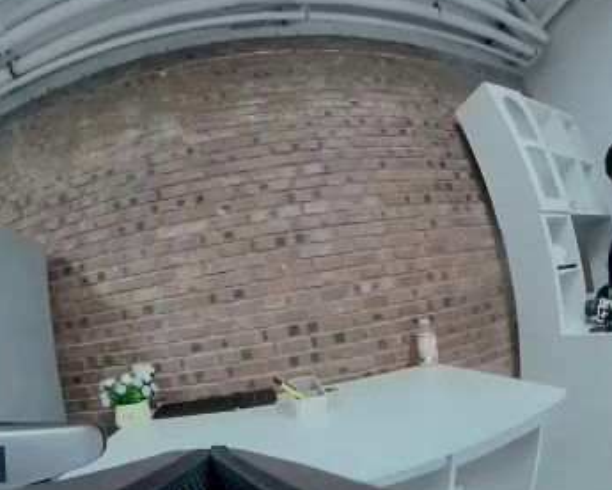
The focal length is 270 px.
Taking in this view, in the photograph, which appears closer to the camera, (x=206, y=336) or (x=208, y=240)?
(x=206, y=336)

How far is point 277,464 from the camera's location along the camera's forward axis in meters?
0.076

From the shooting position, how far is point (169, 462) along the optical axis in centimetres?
6.5

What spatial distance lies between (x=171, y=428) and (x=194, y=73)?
5.155ft

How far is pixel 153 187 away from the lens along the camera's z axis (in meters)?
1.012

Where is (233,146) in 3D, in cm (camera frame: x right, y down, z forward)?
(-29.0, -43.5, 114.6)

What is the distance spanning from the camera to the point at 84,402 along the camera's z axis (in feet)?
2.244

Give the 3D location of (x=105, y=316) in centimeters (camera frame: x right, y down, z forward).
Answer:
(-76.7, 25.1, 81.4)

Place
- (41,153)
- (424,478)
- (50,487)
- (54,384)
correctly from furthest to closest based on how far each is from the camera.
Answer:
(41,153) → (54,384) → (424,478) → (50,487)

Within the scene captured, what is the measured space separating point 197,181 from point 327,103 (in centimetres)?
73.3

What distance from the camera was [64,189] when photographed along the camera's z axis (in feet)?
2.997

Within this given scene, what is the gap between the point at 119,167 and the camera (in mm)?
1002

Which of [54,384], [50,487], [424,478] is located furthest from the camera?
[54,384]

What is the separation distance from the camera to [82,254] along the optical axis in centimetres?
85.7

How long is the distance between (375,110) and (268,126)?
550mm

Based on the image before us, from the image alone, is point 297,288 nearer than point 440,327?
Yes

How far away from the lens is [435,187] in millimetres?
1343

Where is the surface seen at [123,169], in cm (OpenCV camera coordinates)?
(-75.6, -37.5, 100.4)

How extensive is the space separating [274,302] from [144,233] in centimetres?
59.0

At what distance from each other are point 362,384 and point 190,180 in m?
1.036

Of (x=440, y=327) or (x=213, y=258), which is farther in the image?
(x=440, y=327)

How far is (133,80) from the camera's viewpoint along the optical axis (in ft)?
3.783

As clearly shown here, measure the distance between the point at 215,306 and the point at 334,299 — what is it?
461 millimetres
